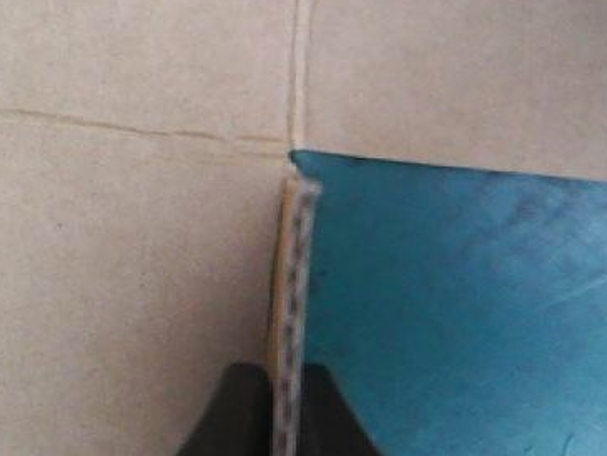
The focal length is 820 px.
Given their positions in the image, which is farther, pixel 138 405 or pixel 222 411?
pixel 138 405

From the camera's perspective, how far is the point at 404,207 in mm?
149

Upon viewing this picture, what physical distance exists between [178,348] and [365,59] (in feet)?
0.21

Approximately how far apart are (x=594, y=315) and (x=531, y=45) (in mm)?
48

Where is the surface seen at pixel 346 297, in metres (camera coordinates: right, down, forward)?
(0.008, 0.013, 0.153)

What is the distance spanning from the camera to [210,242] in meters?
0.15

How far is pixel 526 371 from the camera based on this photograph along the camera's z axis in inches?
5.93

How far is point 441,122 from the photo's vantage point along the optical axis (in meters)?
0.14

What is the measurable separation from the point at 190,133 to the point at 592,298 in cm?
7.7

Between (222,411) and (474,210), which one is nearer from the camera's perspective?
(222,411)

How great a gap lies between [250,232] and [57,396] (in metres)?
0.05

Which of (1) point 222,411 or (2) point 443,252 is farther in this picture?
(2) point 443,252

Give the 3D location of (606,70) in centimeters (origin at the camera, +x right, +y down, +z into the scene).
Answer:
(5.1, -2.6, 14.1)

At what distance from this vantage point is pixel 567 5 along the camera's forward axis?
14.0 centimetres

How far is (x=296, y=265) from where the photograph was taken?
15.0 centimetres

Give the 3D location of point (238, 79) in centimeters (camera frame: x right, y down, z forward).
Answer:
(-1.2, -2.7, 14.8)

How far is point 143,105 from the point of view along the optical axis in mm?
151

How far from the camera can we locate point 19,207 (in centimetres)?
15.7

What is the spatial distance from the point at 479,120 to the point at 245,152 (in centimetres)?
4.2

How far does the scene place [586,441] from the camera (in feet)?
0.49

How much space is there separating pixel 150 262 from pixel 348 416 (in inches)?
2.54
